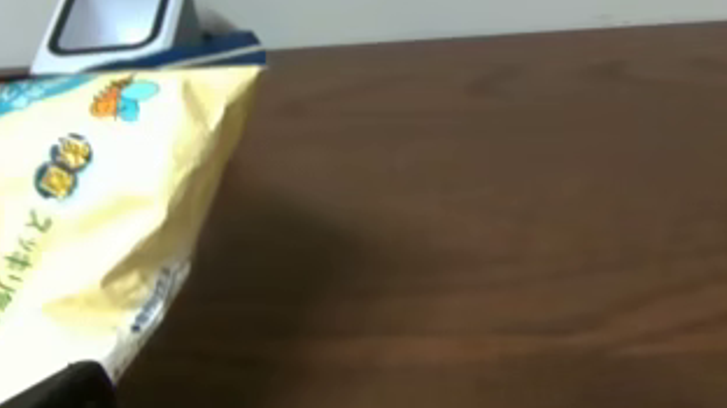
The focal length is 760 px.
Estimate the distance from the camera to the surface at (x=152, y=280). (in millimetres) Just the number.
Answer: 207
Estimate the distance from the camera to the surface at (x=695, y=197). (in millimetres) Just the number.
Answer: 381
Estimate the distance from the camera to the surface at (x=383, y=262). (in millimetres) Just the number.
Answer: 380
